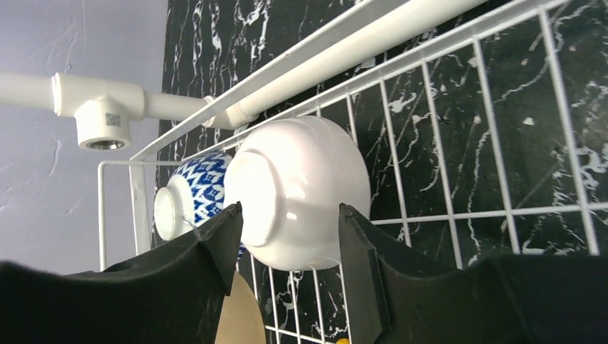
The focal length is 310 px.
> From this photo, how wide is the white bowl at <296, 172>?
9 centimetres
> Which of these is closer to the viewer: the rack or the blue-white patterned bowl at <188, 201>?
the rack
> Find the distance between the white bowl at <296, 172> and the camera.
18 centimetres
